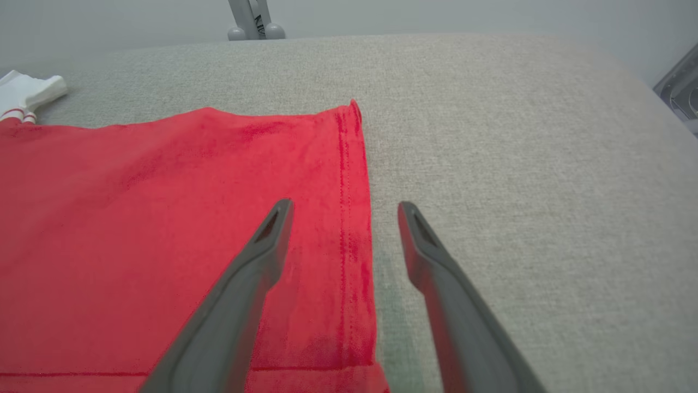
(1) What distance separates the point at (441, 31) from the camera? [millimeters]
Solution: 552 millimeters
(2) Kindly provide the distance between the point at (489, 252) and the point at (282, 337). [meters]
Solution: 0.115 meters
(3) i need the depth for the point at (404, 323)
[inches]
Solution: 5.0 inches
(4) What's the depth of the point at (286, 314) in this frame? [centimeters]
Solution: 12.8 centimeters
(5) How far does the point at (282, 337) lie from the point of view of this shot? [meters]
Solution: 0.123 meters
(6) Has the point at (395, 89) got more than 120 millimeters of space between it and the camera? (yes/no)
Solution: Yes
